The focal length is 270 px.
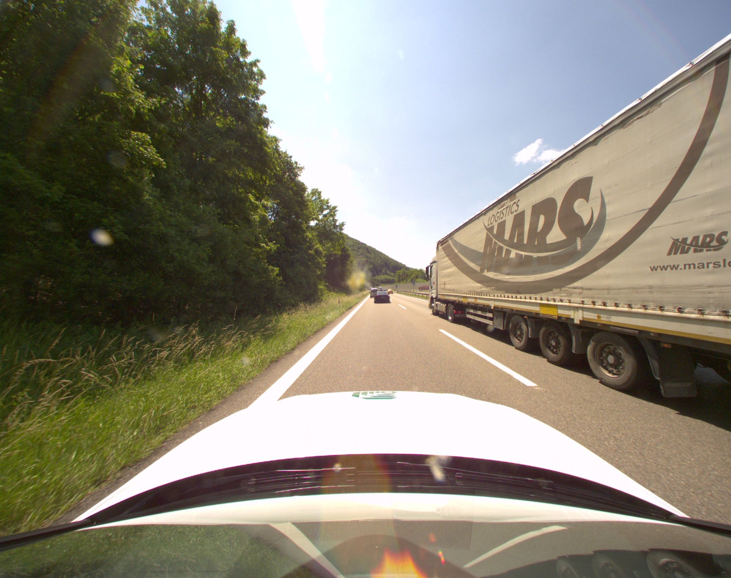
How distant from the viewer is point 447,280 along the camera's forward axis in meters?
12.8

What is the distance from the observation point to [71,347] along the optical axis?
4.88 meters

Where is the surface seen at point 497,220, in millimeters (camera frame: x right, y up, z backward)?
(3517, 1817, -7553)

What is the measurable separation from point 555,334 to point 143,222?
9.43 m

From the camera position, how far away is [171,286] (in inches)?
319

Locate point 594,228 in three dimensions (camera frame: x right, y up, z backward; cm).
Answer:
(352, 92, -431)

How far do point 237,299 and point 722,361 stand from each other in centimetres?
1290

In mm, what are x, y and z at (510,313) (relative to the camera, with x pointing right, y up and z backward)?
(3751, -682, -7336)

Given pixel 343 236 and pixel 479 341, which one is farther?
pixel 343 236

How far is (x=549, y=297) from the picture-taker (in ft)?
17.8

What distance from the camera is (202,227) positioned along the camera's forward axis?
8594 millimetres

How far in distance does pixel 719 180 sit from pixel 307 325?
9.15 metres

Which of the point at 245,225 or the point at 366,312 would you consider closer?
the point at 245,225

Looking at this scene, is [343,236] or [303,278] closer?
[303,278]

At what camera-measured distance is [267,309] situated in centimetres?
1468

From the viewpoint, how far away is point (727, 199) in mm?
2681

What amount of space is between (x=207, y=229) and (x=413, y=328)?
26.1ft

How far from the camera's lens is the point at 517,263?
660cm

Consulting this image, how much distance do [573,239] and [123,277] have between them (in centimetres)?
1048

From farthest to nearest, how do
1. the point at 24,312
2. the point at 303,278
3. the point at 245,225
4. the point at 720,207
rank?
the point at 303,278
the point at 245,225
the point at 24,312
the point at 720,207

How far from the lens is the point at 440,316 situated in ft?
50.8

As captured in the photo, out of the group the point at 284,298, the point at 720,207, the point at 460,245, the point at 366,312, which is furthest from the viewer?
the point at 366,312

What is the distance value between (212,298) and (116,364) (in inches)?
217
